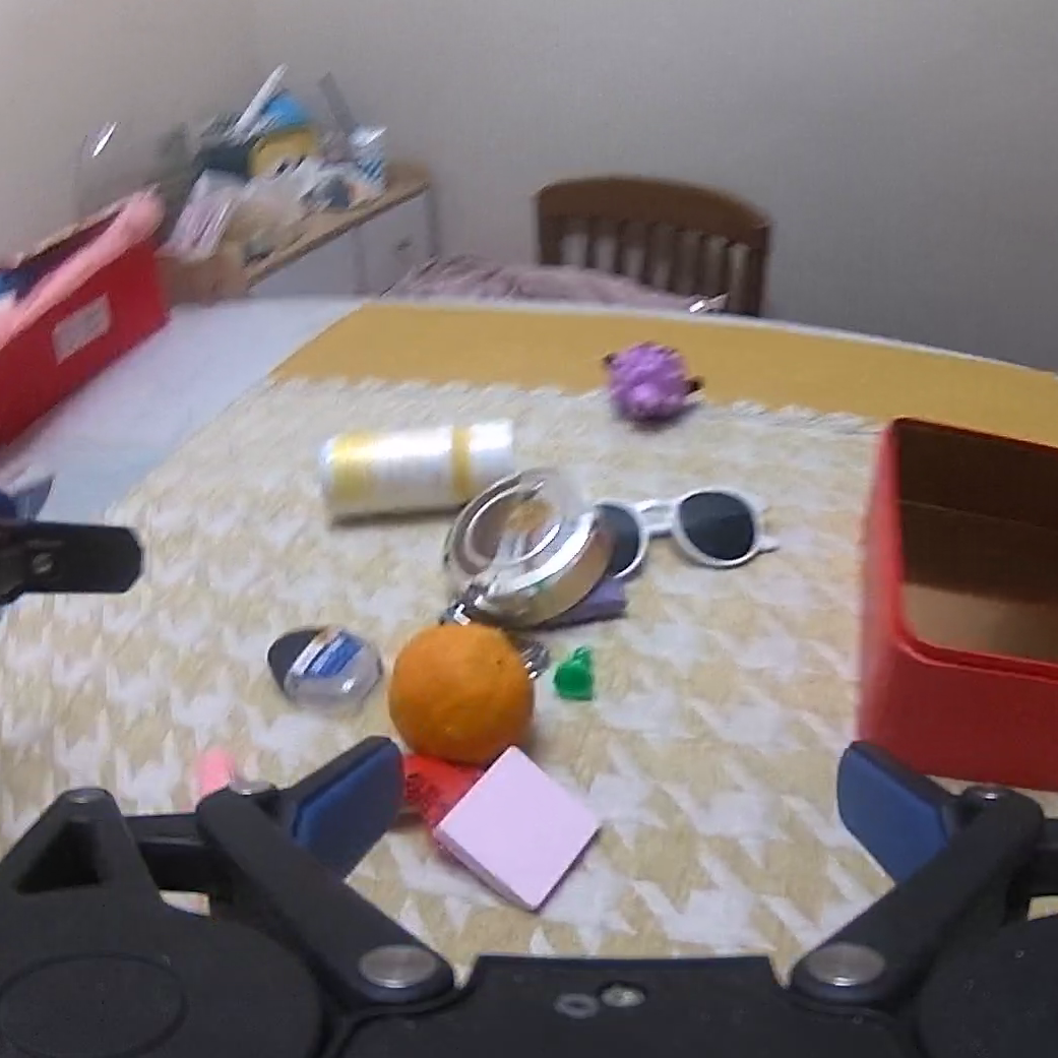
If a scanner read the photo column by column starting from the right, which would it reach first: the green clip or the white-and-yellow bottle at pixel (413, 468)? The green clip.
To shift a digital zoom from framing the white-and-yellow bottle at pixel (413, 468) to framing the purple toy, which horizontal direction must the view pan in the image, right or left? Right.
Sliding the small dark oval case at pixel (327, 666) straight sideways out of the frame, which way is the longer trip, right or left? Right.
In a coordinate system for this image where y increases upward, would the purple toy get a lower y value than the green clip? No.
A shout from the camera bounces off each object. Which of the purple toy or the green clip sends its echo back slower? The purple toy.
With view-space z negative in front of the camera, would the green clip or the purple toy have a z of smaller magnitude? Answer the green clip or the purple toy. The green clip.
